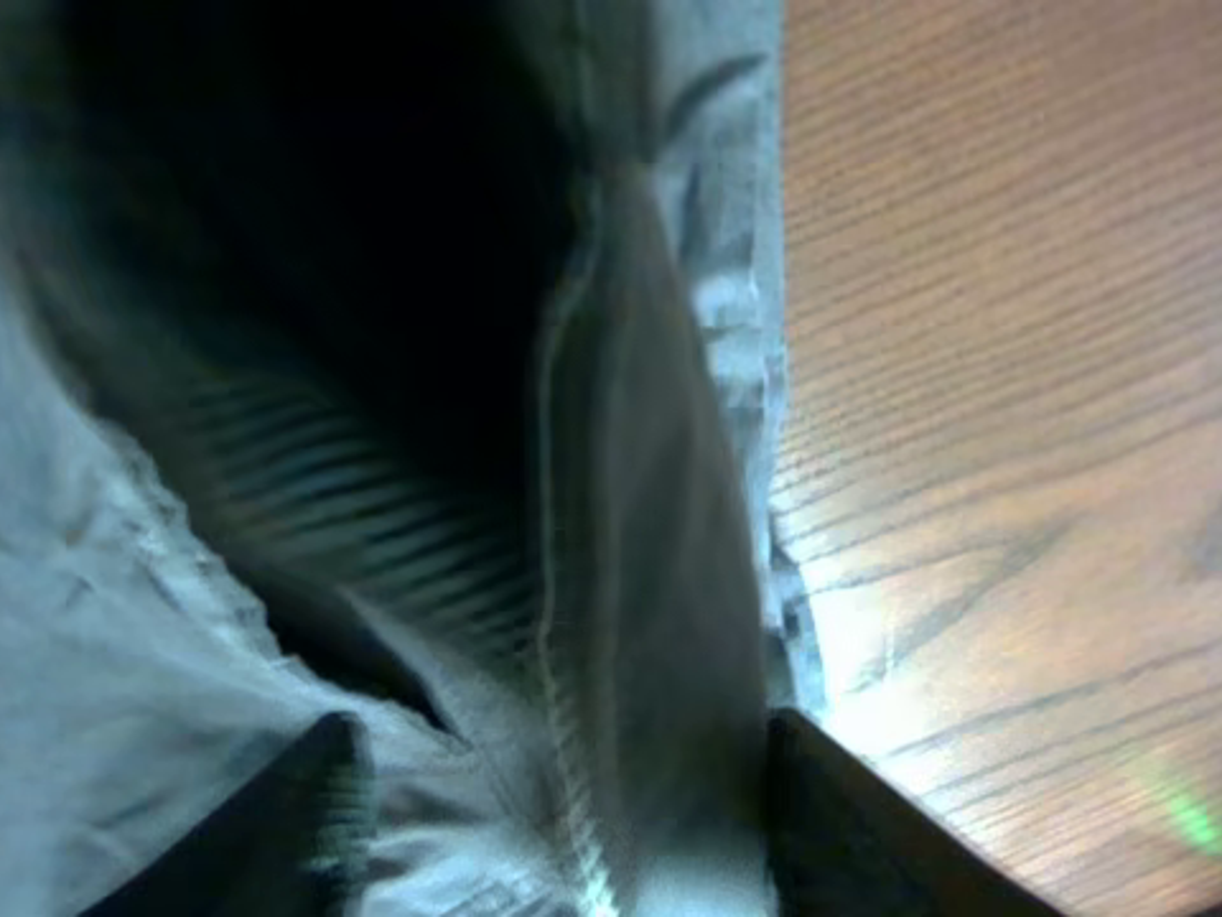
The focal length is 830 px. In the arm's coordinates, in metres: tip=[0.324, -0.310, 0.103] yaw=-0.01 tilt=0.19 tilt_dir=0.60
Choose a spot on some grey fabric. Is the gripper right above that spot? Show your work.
Grey fabric: pixel (26, 689)
Going straight down, the gripper lands at: (488, 458)
Error right in the image ≈ -0.112 m
Error up in the image ≈ -0.058 m
Image right, in the arm's axes = (cos(yaw), sin(yaw)) = (cos(-0.01), sin(-0.01)) = (1.000, -0.010)
Image up, in the arm's axes = (-sin(yaw), cos(yaw)) = (0.010, 1.000)
Move = error right * image right + error up * image up = -0.112 * (1.000, -0.010) + (-0.058) * (0.010, 1.000) = (-0.113, -0.057) m
New position = tip + move = (0.324, -0.310) + (-0.113, -0.057) = (0.211, -0.367) m
Distance to move = sqrt((-0.113)^2 + (-0.057)^2) = 0.127 m
Lined up (within 0.02 m)? 0.127 >= 0.02, so no
